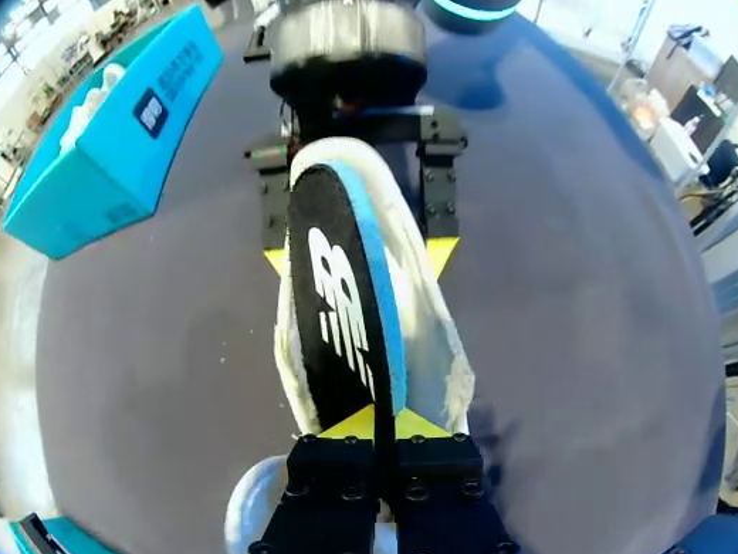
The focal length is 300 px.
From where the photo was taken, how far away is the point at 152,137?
25.9 centimetres

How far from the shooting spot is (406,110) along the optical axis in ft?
0.488

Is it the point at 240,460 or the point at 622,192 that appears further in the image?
the point at 622,192

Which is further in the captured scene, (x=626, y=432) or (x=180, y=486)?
(x=180, y=486)

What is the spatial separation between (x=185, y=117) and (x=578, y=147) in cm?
50.3

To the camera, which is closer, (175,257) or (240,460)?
(240,460)

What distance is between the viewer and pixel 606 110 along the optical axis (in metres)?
0.281

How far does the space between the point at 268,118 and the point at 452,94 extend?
214mm

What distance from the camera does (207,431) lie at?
0.636ft

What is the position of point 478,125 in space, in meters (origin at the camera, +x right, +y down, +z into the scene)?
(0.112, -0.160, 0.271)

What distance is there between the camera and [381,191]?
13.6 cm

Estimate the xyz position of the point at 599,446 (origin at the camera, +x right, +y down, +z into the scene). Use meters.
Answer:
(0.183, 0.134, 0.157)

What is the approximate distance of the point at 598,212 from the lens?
226mm

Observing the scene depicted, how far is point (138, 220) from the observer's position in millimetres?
277

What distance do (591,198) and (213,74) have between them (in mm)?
576

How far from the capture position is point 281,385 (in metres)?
0.203

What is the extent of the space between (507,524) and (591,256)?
23.4cm

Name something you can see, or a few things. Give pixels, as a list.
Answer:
- insole [339, 320]
